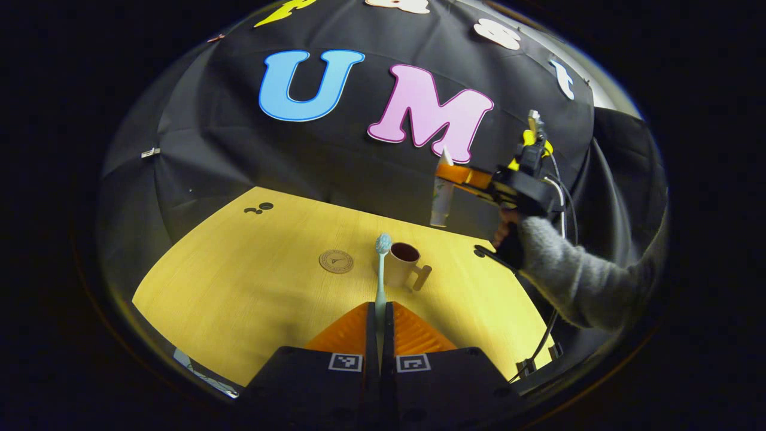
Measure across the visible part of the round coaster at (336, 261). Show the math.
True span ≈ 9.0 cm
Opposite edges: (319, 261), (353, 261)
Span in the image = 353 - 319 = 34 px
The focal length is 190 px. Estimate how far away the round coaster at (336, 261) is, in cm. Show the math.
Depth = focal length · true span / span in the image = 190 · 9.0 / 34 = 50.3 cm
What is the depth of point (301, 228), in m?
0.568
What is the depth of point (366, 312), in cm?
12.0
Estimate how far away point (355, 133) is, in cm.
54.1
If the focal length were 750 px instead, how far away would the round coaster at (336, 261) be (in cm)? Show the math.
Depth = focal length · true span / span in the image = 750 · 9.0 / 34 = 198.5 cm
